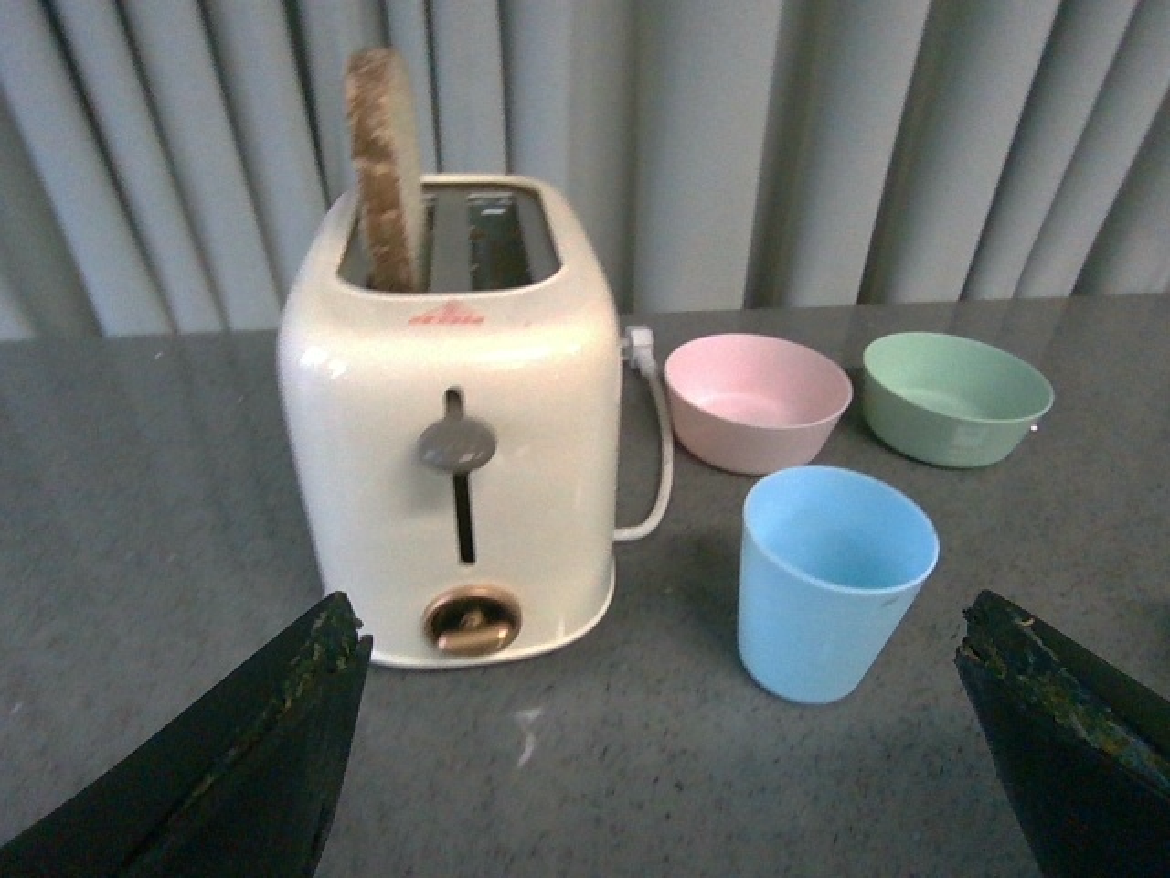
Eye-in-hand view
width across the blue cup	68 mm
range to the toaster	237 mm
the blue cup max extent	100 mm
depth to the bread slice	266 mm
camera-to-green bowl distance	531 mm
